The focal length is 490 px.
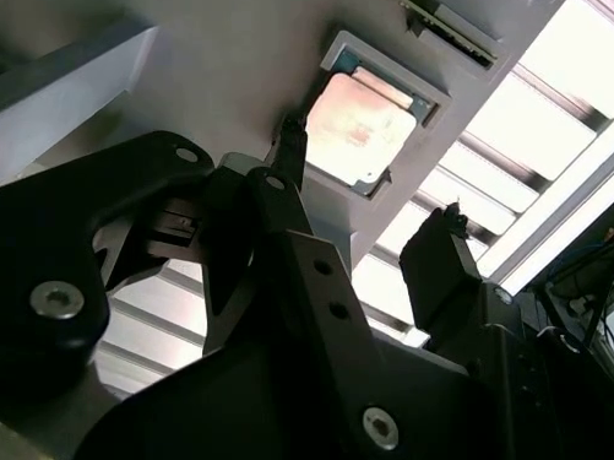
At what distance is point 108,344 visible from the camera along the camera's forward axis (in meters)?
0.327

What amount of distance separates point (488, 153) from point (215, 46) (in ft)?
0.461

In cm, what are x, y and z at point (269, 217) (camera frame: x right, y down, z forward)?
(-0.8, -0.3, 9.9)

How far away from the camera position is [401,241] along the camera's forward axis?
10.67 inches

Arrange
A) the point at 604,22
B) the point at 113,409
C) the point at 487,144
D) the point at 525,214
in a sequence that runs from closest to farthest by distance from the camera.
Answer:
the point at 113,409 → the point at 604,22 → the point at 487,144 → the point at 525,214

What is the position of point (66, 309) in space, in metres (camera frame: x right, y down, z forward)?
(-0.031, 0.010, 0.065)

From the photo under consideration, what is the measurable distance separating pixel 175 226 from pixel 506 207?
20.3 centimetres

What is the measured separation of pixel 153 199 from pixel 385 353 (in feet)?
0.177

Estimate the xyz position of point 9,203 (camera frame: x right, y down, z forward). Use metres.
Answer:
(-0.046, -0.004, 0.077)

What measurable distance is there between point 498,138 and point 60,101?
189 millimetres

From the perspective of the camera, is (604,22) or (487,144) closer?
(604,22)

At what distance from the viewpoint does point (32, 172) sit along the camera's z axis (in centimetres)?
25.5

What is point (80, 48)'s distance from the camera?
0.164 metres

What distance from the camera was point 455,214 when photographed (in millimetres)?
148

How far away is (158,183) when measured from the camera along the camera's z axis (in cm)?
9.7

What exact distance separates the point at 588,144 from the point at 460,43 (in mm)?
100

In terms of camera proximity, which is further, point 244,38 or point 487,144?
point 487,144

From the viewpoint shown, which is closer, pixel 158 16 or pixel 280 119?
pixel 158 16

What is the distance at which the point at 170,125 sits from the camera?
0.233 metres

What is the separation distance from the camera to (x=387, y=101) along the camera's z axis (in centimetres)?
20.6

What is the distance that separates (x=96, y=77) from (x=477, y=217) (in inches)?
7.64

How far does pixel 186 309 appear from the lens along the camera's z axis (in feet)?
1.004

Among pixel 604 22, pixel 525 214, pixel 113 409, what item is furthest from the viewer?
pixel 525 214
